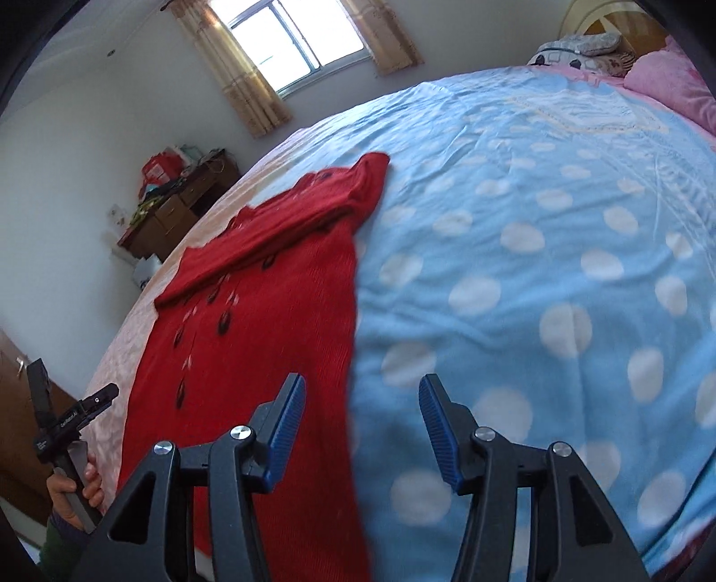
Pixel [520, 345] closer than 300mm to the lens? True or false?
true
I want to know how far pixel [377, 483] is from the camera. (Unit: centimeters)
It's roughly 10.9cm from the lens.
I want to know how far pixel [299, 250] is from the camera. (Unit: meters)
Maybe 0.242m.
